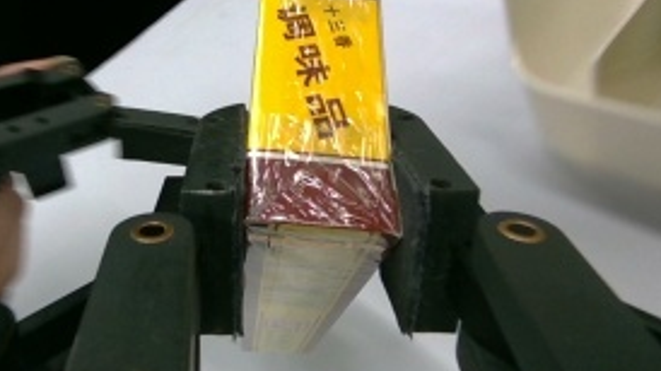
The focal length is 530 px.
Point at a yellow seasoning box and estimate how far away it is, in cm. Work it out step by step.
Location: (322, 225)
Edge pixels: (247, 149), (389, 149)
Span in pixels = 389 - 247 = 142 px
True span: about 2.3 cm
Distance from the camera = focal length * true span / span in pixels = 530 * 2.3 / 142 = 8.6 cm
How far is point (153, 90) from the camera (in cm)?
42.3
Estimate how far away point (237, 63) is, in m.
0.40
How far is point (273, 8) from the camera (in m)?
0.11
